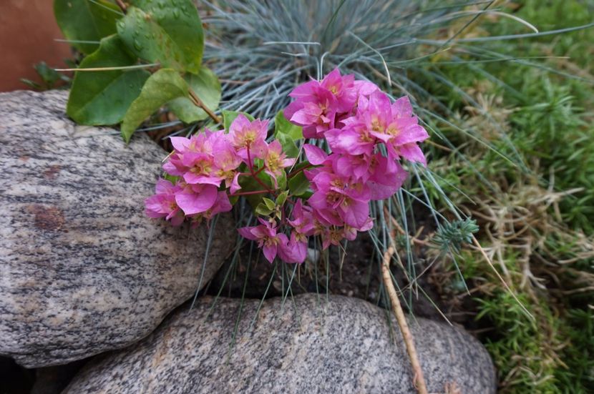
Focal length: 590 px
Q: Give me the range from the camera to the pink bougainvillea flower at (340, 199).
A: ~38.7cm
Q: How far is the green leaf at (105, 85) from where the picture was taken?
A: ~47.8cm
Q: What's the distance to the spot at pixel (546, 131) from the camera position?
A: ~57.2cm
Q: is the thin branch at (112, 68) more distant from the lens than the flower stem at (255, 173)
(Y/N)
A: Y
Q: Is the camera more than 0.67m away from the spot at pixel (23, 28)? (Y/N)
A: N
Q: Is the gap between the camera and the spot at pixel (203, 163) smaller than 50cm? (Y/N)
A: Y
